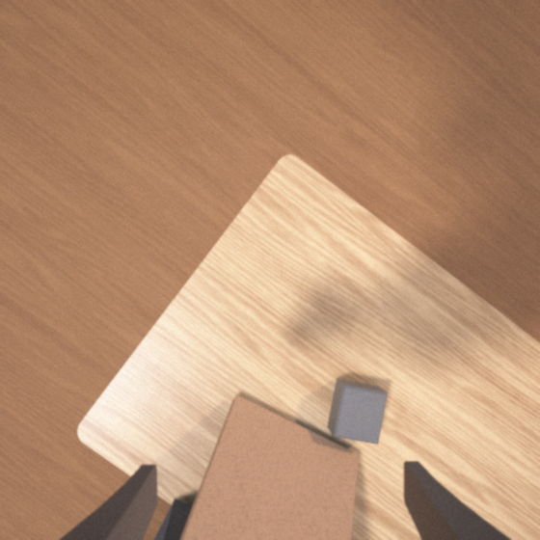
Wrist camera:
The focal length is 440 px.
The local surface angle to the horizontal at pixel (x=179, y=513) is 90°.
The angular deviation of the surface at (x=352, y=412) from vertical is 90°.
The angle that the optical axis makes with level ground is 85°.
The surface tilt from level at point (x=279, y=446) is 48°.
